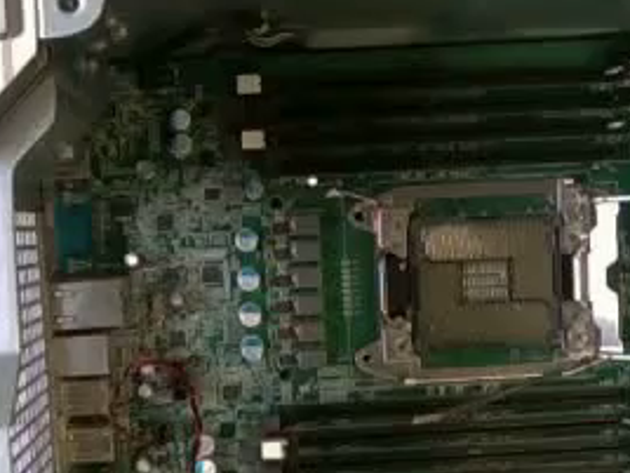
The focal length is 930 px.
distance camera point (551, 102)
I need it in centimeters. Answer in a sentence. Point (551, 102) is at a depth of 36.3 centimeters.
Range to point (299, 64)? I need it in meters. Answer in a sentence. Point (299, 64) lies at roughly 0.352 meters from the camera.
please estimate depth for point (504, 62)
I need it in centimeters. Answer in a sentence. Point (504, 62) is at a depth of 36.3 centimeters.
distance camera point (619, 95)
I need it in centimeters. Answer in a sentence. The distance from the camera to point (619, 95) is 36.1 centimeters.
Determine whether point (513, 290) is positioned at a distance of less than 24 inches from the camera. yes
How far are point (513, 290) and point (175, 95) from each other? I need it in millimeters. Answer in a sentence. Taking depth into account, point (513, 290) and point (175, 95) are 150 millimeters apart.
